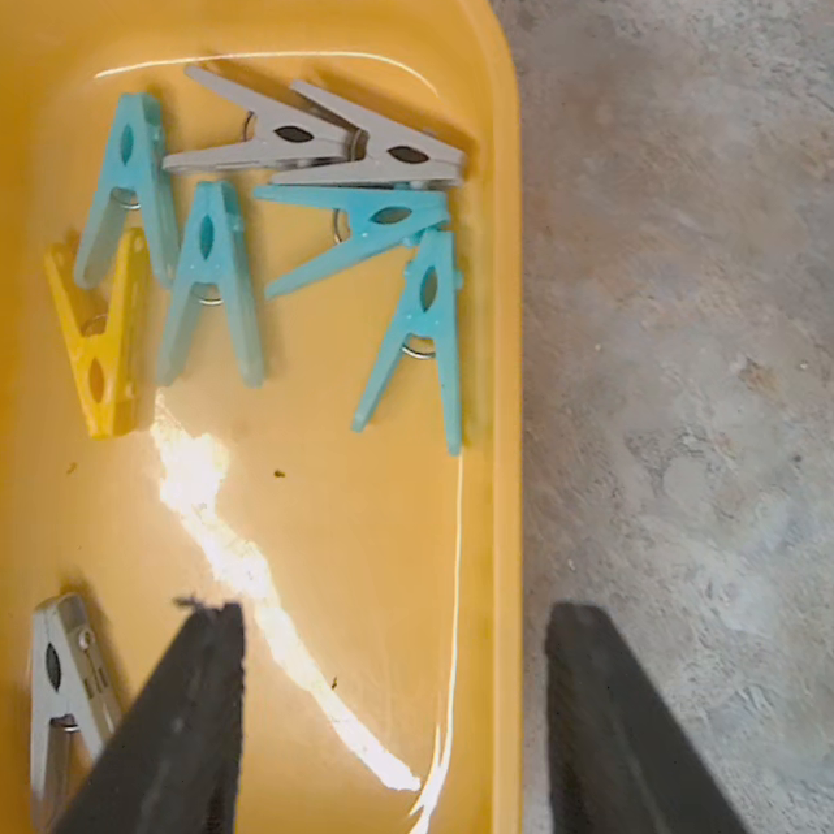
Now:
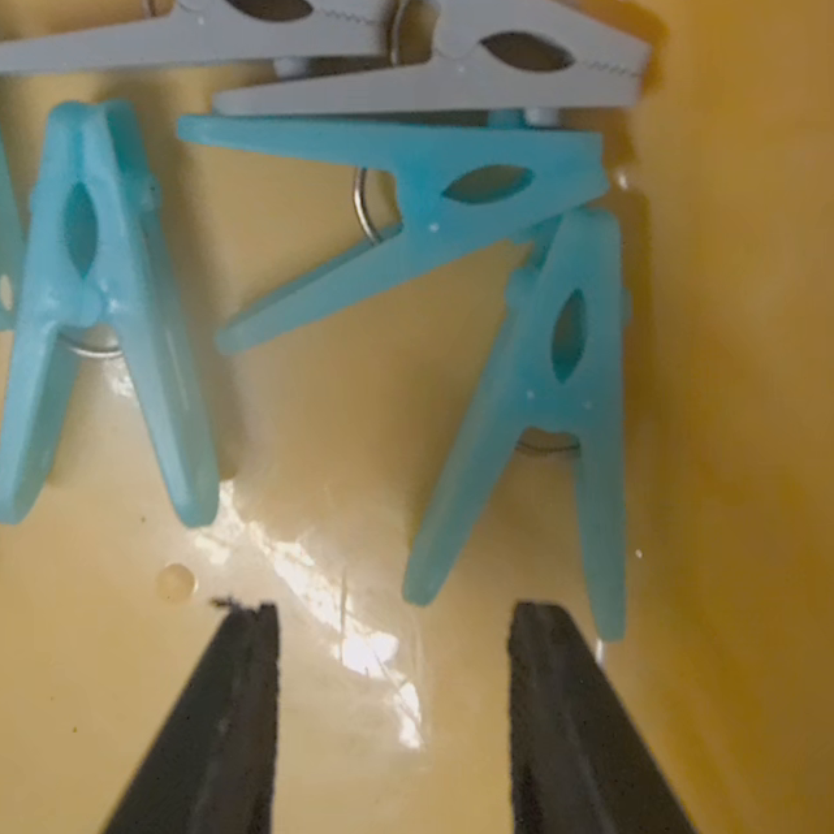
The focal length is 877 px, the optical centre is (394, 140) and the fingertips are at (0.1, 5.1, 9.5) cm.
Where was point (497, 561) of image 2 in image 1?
[393, 406]
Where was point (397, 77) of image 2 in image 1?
[350, 166]
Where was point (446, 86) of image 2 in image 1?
[372, 171]
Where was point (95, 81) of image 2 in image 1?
[216, 172]
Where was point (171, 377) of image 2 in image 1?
[243, 309]
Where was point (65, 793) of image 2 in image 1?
[170, 554]
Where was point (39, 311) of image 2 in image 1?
[184, 277]
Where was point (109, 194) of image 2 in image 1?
[220, 220]
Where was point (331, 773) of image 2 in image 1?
[311, 520]
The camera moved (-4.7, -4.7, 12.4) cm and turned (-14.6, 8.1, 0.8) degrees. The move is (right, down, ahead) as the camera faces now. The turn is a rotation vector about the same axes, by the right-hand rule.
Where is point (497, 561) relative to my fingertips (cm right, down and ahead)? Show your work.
In image 1: (393, 406)
Lens distortion: small
Without the rotation = (393, 406) rotated by (14.6, -8.1, -0.8) degrees = (272, 177)
Shift in y = 177 - 561 = -384 px
Pixels from centre = 177 - 140 = 37 px
Depth = (focal length * move down - pixels from centre * move ahead) / shift = (877 * (-4.7) - 37 * 12.4) / (-384) = (-4121.9 - 458.8) / (-384) = -4580.7 / (-384) = 11.9 cm
Right of the camera ≈ 1.4 cm
Down from the camera ≈ 5.3 cm
Offset = (right, down, depth) - fingertips = (1.4, 5.3, 11.9) - (0.1, 5.1, 9.5) = (1.3, 0.2, 2.4) cm
Would the fingertips close on that exact spot? no
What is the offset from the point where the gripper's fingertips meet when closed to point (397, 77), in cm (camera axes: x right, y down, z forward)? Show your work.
In image 1: (350, 166)
Lens distortion: small
Without the rotation = (350, 166) rotated by (14.6, -8.1, -0.8) degrees = (219, -61)
Shift in x = 219 - 397 = -178 px
Pixels from centre = 219 - 394 = -175 px
Depth = (focal length * move right - pixels from centre * move ahead) / shift = (877 * (-4.7) - (-175) * 12.4) / (-178) = (-4121.9 - (-2170)) / (-178) = -1951.9 / (-178) = 11.0 cm
Right of the camera = (x - centre x) * depth / focal length = (397 - 394) * 11.0 / 877 = 0.0 cm
Down from the camera = (y - centre y) * depth / focal length = (77 - 140) * 11.0 / 877 = -0.8 cm
Offset = (right, down, depth) - fingertips = (0.0, -0.8, 11.0) - (0.1, 5.1, 9.5) = (-0.1, -5.9, 1.5) cm
Would the fingertips close on that exact spot? no
